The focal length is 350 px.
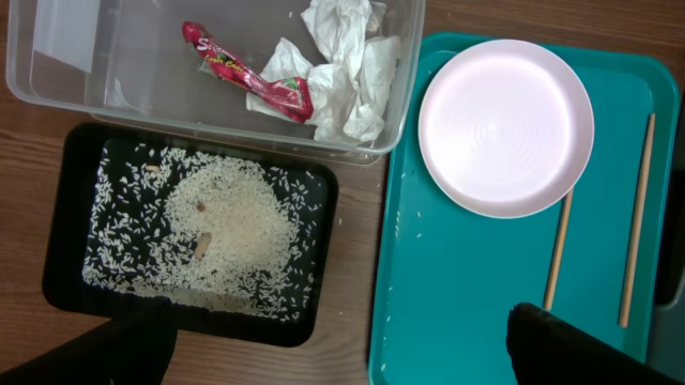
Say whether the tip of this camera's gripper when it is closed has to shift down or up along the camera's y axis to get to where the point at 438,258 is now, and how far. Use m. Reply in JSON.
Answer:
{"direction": "down", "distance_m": 0.038}

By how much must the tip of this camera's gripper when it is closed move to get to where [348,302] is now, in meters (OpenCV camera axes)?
(0.006, 0.086, 0.290)

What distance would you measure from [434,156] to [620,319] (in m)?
0.281

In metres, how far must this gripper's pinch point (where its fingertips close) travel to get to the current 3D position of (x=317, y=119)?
0.279

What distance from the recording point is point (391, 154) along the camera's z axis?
0.372 m

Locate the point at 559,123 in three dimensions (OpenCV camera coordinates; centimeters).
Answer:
(23.9, -7.8, 38.3)

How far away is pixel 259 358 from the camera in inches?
15.09

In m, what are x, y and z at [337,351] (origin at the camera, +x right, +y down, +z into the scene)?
(-0.007, 0.175, 0.385)

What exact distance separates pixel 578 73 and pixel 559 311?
26.9 cm

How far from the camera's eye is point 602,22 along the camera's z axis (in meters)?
0.386

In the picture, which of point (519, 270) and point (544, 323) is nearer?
point (544, 323)

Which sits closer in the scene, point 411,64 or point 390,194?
point 411,64

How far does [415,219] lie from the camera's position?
0.383 meters

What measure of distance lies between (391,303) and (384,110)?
0.681 feet

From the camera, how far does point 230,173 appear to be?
375mm

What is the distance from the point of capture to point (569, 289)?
1.274 feet

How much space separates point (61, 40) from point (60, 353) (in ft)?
1.178

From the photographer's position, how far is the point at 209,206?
1.230 ft

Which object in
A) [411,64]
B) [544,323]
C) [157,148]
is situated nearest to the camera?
[544,323]

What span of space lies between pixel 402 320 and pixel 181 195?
278 millimetres

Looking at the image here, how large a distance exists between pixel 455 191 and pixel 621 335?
253 millimetres

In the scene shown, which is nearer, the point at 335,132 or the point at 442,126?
the point at 335,132

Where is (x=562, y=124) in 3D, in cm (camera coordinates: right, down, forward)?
(24.3, -7.7, 38.3)

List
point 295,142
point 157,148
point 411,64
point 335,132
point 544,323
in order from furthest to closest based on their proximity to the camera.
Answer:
point 157,148 > point 335,132 > point 295,142 > point 411,64 > point 544,323

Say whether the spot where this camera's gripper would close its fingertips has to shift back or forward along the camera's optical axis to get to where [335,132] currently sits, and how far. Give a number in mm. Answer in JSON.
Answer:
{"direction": "forward", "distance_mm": 248}

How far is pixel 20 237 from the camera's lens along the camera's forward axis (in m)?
0.373

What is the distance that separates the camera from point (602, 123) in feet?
1.269
